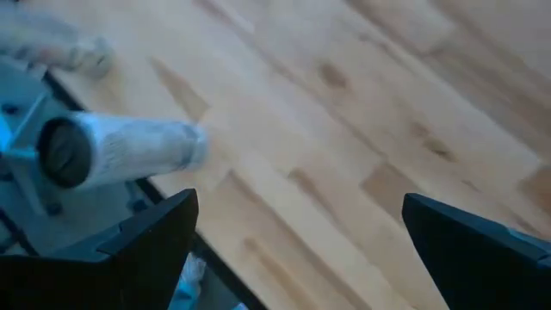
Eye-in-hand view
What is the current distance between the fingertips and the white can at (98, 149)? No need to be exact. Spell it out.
Sixteen centimetres.
